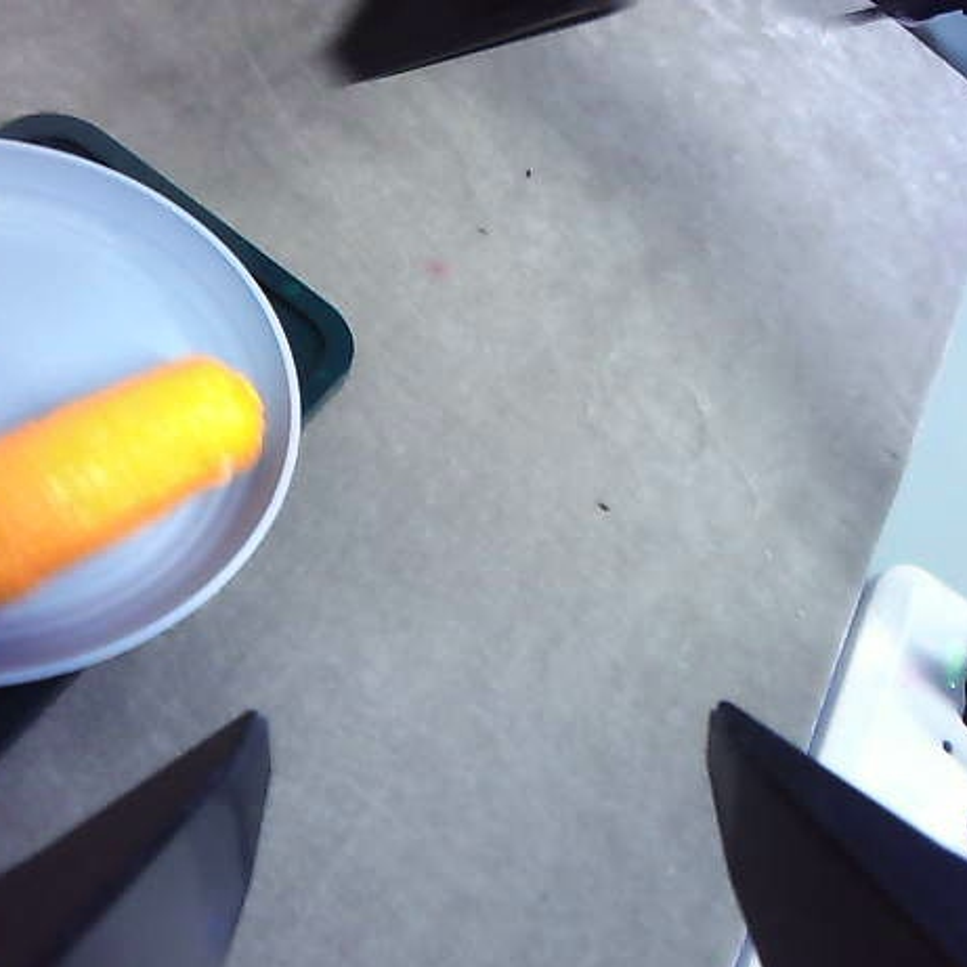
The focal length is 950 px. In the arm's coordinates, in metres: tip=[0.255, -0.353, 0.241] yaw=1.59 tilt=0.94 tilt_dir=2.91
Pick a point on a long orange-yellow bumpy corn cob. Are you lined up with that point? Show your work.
Long orange-yellow bumpy corn cob: pixel (91, 470)
Spot straight below the gripper: (275, 940)
Offset right in the image ≈ -0.079 m
Offset up in the image ≈ 0.127 m
Image right, in the arm's axes = (cos(yaw), sin(yaw)) = (cos(1.59), sin(1.59)) = (-0.019, 1.000)
Image up, in the arm's axes = (-sin(yaw), cos(yaw)) = (-1.000, -0.019)
Move = offset right × image right + offset up × image up = -0.079 × (-0.019, 1.000) + 0.127 × (-1.000, -0.019) = (-0.125, -0.081) m
Target = tip + move = (0.255, -0.353) + (-0.125, -0.081) = (0.130, -0.434) m
Length of the move = √((-0.125)² + (-0.081)²) = 0.149 m
Lined up (within 0.02 m)? 0.149 ≥ 0.02, so no
